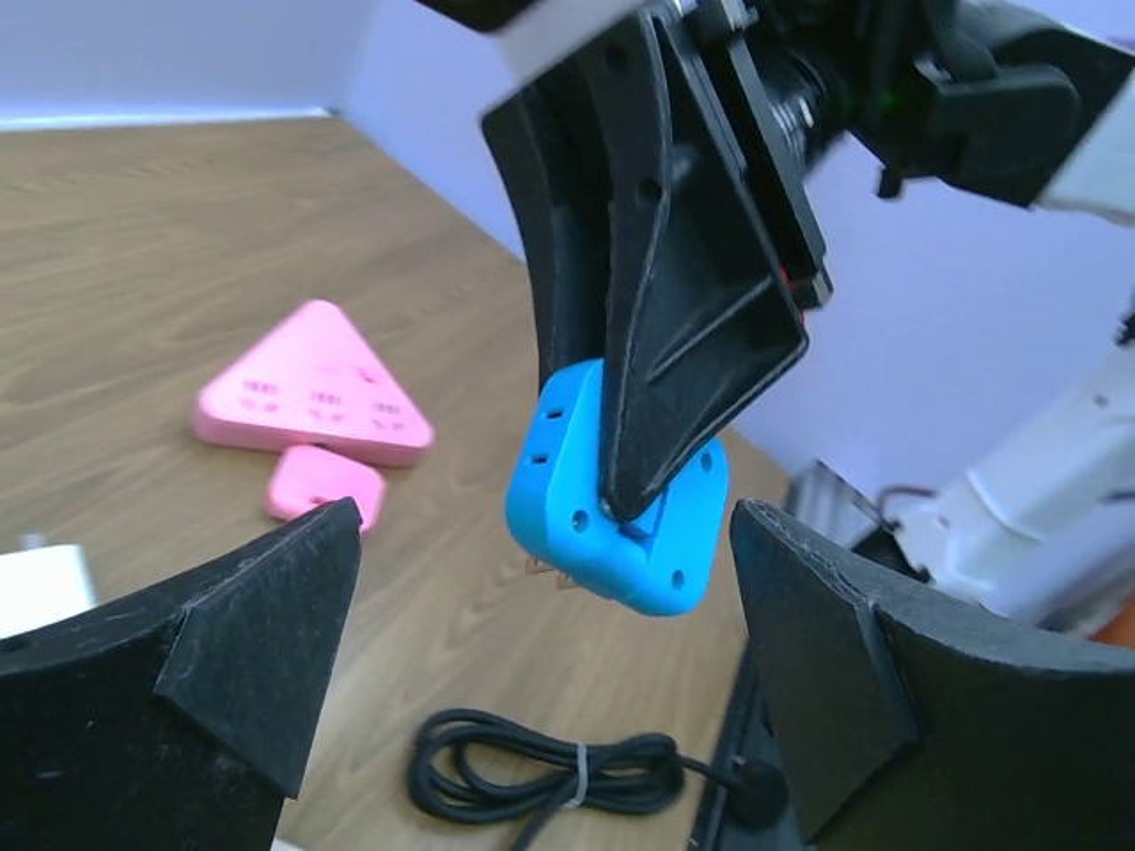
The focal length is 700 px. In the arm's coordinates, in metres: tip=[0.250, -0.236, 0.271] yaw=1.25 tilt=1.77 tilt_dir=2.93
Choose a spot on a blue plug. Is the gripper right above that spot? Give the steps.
Blue plug: at (648, 562)
Spot straight below the gripper: (532, 528)
Gap right in the picture ≈ 0.035 m
Gap up in the picture ≈ 0.011 m (measured parallel to the ground, though from here the point appears below the landing spot)
Picture right, in the arm's axes = (cos(yaw), sin(yaw)) = (cos(1.25), sin(1.25)) = (0.315, 0.949)
Picture up, in the arm's axes = (-sin(yaw), cos(yaw)) = (-0.949, 0.315)
Move = gap right * picture right + gap up * picture up = 0.035 * (0.315, 0.949) + 0.011 * (-0.949, 0.315) = (0.001, 0.037) m
New position = tip + move = (0.250, -0.236) + (0.001, 0.037) = (0.251, -0.199) m
Length of the move = sqrt(0.001^2 + 0.037^2) = 0.037 m
Lined up (within 0.02 m)? 0.037 >= 0.02, so no
